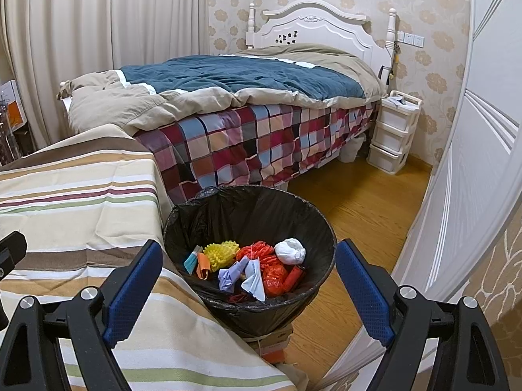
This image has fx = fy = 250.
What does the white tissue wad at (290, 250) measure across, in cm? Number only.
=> 4.7
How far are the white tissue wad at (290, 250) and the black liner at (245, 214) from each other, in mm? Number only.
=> 121
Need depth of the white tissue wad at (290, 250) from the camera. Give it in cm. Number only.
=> 39.8
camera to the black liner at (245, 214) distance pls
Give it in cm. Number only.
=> 47.9
